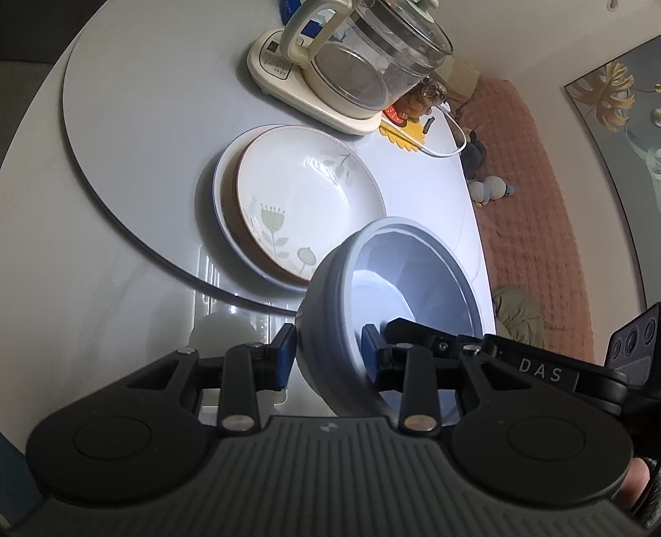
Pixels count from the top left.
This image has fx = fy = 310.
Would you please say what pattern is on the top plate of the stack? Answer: It has a pattern of soft grey-green flowers and leaves.
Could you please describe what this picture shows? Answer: A black gripper is reaching over a pale dining table to a bluish-grey bowl, with stacked plates, a glass kettle and a pink-covered seat beyond it.
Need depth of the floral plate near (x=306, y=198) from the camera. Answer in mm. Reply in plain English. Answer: In this image, the depth of the floral plate near (x=306, y=198) is roughly 346 millimetres.
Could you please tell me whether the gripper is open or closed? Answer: The gripper is open, with its jaws apart on either side of the bowl's wall.
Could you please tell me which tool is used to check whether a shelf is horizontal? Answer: A spirit level.
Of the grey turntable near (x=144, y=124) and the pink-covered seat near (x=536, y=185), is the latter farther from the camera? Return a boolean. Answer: True
